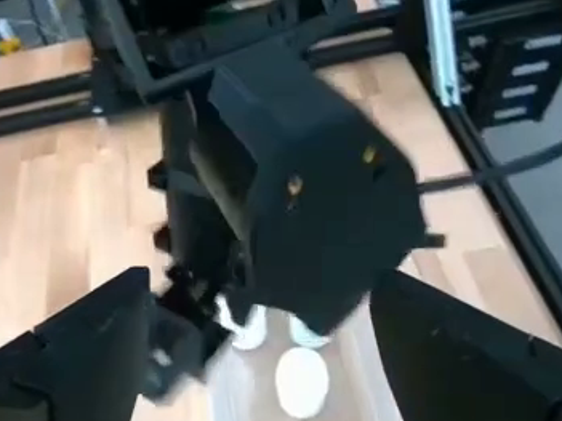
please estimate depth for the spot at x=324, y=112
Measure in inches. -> about 5.6 inches
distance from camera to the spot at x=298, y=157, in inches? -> about 5.5 inches
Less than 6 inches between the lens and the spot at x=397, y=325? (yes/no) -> yes
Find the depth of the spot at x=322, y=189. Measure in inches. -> about 5.9 inches
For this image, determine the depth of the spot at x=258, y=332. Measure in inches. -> about 18.8 inches
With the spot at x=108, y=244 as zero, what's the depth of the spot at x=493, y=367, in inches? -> about -19.3 inches
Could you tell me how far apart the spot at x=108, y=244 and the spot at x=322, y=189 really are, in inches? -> about 18.1 inches
